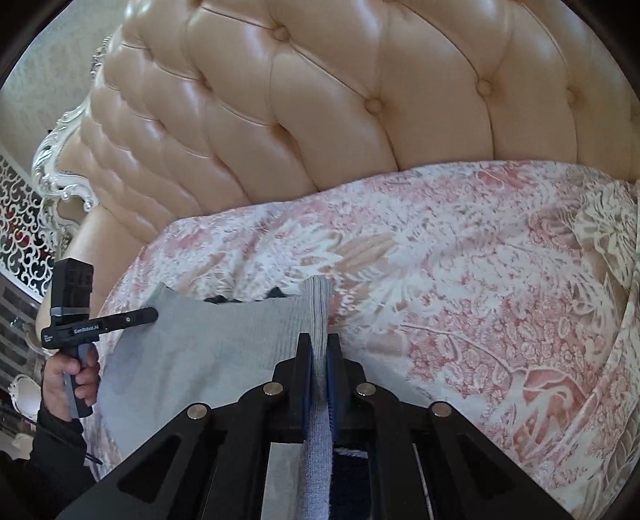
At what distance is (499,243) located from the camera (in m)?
0.139

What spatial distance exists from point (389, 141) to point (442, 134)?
68mm

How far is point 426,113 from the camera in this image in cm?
21.7

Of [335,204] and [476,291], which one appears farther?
[335,204]

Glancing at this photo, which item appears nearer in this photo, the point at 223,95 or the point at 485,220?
the point at 485,220

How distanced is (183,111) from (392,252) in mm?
369

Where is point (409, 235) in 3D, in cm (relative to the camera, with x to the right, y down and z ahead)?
(7.3, -3.2, 18.3)

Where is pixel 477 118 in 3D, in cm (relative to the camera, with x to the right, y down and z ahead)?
(18.5, -18.1, 19.6)

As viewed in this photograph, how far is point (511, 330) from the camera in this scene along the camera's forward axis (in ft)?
0.342

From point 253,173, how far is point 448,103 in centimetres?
30.1

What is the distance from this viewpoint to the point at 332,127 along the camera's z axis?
0.266 meters

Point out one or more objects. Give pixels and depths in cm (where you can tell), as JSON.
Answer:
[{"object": "grey garment", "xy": [207, 344], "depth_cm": 17.8}, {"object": "patterned screen", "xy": [24, 224]}, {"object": "tufted cream leather headboard", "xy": [320, 120], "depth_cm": 26.1}]

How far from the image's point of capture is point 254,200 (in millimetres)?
417

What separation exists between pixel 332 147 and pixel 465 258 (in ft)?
0.741

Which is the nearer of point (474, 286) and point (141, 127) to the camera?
point (474, 286)

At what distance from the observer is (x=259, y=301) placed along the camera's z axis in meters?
0.182

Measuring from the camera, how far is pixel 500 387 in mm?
90

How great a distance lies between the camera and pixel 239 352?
0.508 feet
